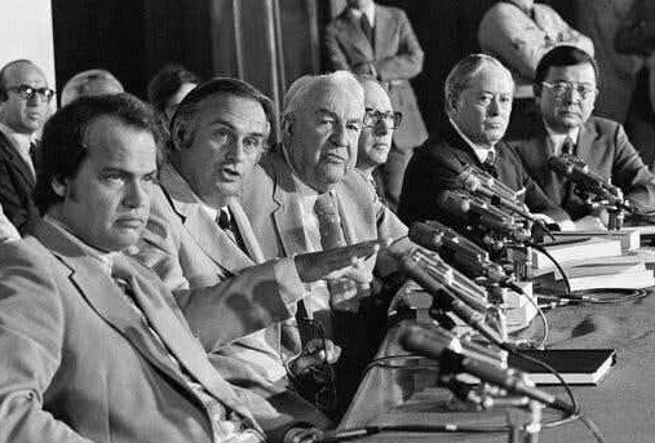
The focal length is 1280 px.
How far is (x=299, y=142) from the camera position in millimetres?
3426

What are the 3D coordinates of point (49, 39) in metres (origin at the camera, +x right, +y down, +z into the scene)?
(-1.44, -0.95, 6.69)

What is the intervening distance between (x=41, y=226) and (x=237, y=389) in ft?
2.07

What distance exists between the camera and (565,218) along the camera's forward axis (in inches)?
170

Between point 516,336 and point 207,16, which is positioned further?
point 207,16

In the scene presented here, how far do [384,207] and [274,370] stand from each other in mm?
1187

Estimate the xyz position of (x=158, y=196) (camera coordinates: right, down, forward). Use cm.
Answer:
(-35, -5, 266)

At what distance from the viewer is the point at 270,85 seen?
750 centimetres

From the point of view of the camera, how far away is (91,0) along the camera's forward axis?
26.9 ft

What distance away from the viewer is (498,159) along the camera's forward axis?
4.50 meters

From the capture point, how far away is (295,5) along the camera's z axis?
801 centimetres

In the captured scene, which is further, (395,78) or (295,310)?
(395,78)

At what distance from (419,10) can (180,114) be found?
6095 millimetres

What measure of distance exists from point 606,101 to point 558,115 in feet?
11.8

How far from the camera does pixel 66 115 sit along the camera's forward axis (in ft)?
6.85

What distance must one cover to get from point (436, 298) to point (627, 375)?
506 millimetres

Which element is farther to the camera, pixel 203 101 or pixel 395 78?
pixel 395 78

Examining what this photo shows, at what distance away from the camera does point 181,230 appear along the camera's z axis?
2.64 meters

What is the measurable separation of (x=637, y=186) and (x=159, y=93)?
2.00m

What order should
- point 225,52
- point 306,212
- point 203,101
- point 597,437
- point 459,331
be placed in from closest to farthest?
point 597,437 < point 459,331 < point 203,101 < point 306,212 < point 225,52

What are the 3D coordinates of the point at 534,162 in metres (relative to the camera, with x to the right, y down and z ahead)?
(0.79, -0.23, 4.91)

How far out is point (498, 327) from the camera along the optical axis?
2.22 meters

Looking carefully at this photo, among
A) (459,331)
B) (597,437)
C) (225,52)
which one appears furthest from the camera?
(225,52)
